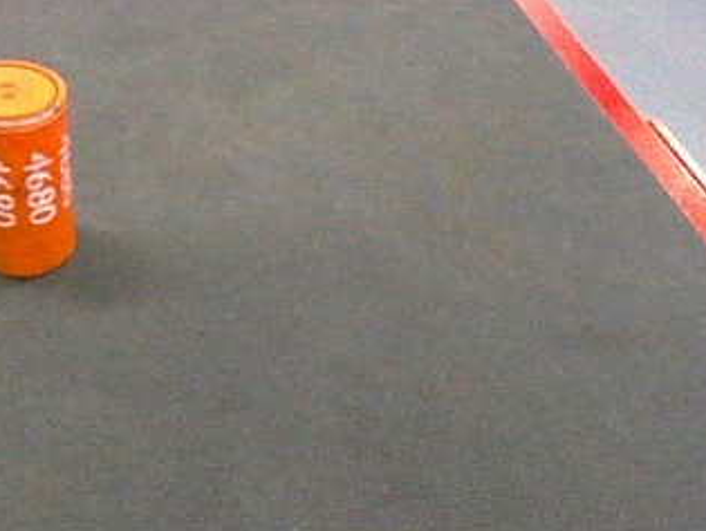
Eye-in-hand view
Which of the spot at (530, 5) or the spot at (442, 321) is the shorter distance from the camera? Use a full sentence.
In this photo, of the spot at (530, 5) and the spot at (442, 321), the one closer to the camera is the spot at (442, 321).
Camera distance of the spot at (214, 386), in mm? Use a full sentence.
The depth of the spot at (214, 386) is 343 millimeters.
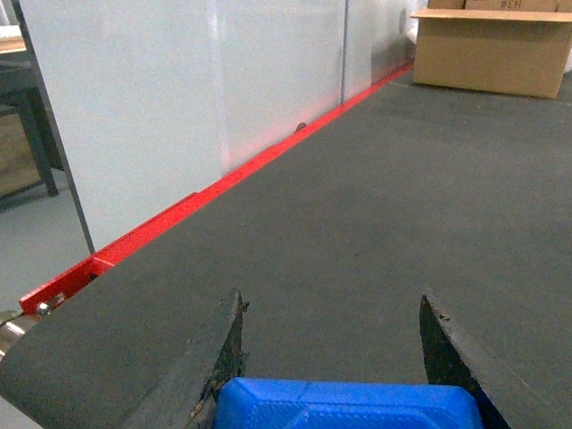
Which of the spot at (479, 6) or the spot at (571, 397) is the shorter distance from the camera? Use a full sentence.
In this photo, of the spot at (479, 6) and the spot at (571, 397), the one closer to the camera is the spot at (571, 397).
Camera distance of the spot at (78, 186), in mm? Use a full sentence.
The depth of the spot at (78, 186) is 1090 millimeters.
